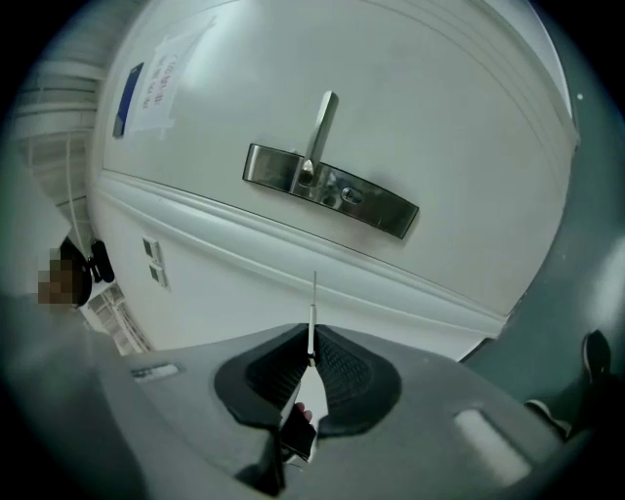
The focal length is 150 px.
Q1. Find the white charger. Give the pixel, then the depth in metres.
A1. Not in view.

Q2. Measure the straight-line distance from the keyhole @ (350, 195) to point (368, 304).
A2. Roughly 0.228 metres.

